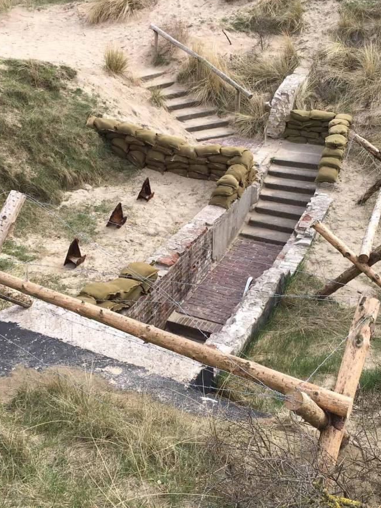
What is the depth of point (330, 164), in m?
9.266
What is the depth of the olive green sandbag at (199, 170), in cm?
941.4
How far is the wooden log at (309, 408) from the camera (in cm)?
292.0
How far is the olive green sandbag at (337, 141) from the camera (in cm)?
935.2
